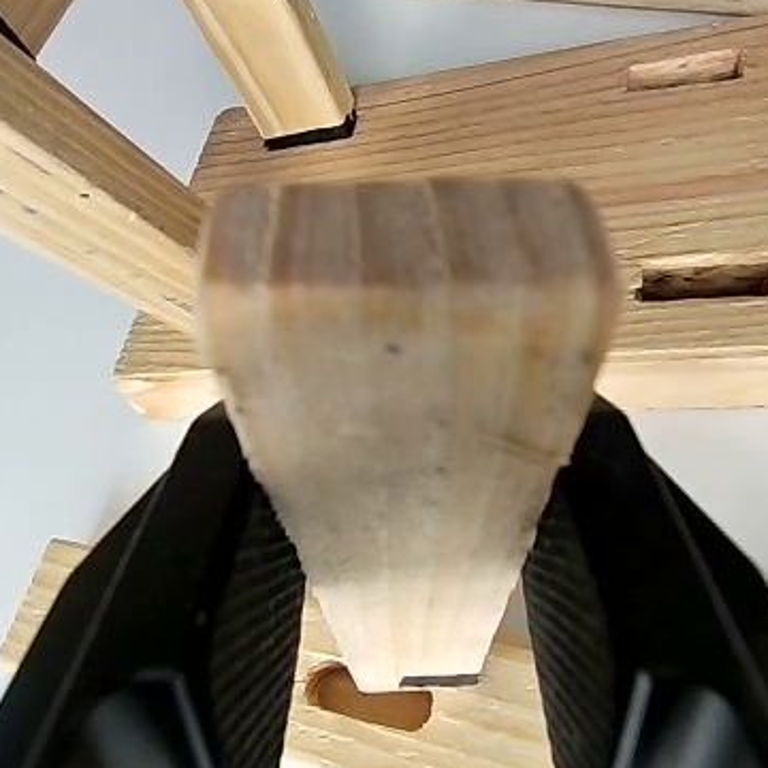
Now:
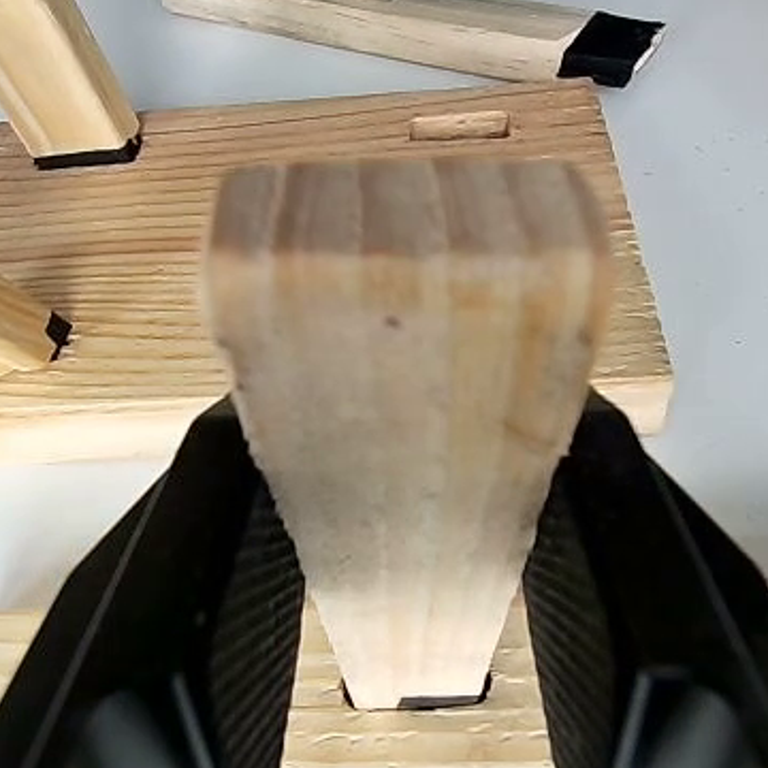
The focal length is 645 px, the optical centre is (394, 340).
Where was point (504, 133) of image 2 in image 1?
[734, 73]
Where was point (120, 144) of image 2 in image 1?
[340, 120]
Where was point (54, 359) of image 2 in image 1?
hidden
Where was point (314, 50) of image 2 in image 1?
[508, 5]
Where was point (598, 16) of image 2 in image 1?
out of view
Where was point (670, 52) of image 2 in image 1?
out of view
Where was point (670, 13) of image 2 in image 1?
out of view
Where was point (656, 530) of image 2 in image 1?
on the gripper
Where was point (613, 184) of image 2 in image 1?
out of view
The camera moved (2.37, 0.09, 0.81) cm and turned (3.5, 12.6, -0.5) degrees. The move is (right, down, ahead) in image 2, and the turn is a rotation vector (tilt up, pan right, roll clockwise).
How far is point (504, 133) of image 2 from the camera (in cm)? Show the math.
Match in image 1: (734, 73)
Lens distortion: small
With the camera's turn undone = (734, 73) rotated by (-3.5, -12.6, 0.5) degrees = (566, 140)
Disparity in x = 566 − 504 = 62 px
Pixels from centre = 566 − 394 = 172 px
Depth = (focal length × move right − pixels from centre × move ahead) / disparity = (645 × 2.37 − 172 × 0.81) / 62 = (1528.65 − 139.32) / 62 = 1389.33 / 62 = 22.4 cm
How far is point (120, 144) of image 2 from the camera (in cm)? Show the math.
Match in image 1: (340, 120)
Lens distortion: small
With the camera's turn undone = (340, 120) rotated by (-3.5, -12.6, 0.5) degrees = (196, 154)
Disparity in x = 196 − 120 = 76 px
Pixels from centre = 196 − 394 = -198 px
Depth = (focal length × move right − pixels from centre × move ahead) / disparity = (645 × 2.37 − (-198) × 0.81) / 76 = (1528.65 − (-160.38)) / 76 = 1689.03 / 76 = 22.2 cm
